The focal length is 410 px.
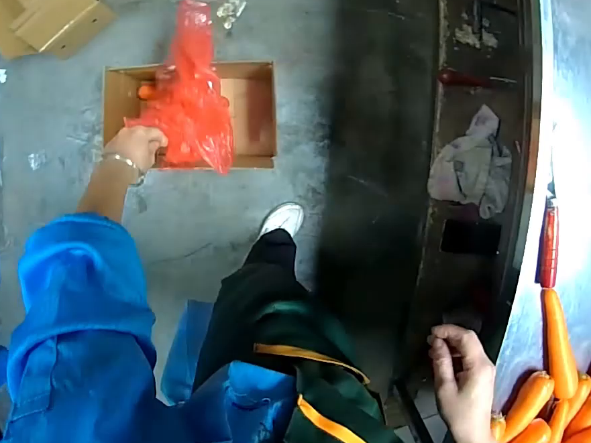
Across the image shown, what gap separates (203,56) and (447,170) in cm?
54.9

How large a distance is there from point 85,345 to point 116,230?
0.15 meters

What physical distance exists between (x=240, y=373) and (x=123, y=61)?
4.086 ft

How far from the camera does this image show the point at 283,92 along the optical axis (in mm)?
1283

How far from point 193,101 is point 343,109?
0.74 m

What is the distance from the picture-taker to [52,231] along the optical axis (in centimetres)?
32.5

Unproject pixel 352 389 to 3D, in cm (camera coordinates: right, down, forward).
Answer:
(7.3, 20.7, 47.6)

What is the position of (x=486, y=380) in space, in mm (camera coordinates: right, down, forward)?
(189, 157, 353)

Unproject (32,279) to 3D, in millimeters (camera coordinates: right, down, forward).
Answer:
(-230, 56, 309)

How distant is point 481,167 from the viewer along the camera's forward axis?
80.0 cm

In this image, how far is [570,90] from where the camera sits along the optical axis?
48.9cm

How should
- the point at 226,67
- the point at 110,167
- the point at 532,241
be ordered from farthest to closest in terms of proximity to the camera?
1. the point at 226,67
2. the point at 532,241
3. the point at 110,167

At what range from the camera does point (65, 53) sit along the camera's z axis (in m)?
1.12

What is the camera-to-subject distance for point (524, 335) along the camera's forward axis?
556 millimetres

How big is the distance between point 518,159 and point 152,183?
1.11 meters

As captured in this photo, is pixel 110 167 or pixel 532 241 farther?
pixel 532 241

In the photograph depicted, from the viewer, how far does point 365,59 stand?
49.92 inches

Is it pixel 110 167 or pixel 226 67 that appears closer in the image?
pixel 110 167

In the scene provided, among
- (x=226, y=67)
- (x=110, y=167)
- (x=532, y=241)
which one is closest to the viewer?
(x=110, y=167)

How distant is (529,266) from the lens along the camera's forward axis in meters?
0.52

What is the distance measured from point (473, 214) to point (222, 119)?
0.58 metres

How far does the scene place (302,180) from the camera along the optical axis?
1.34 meters
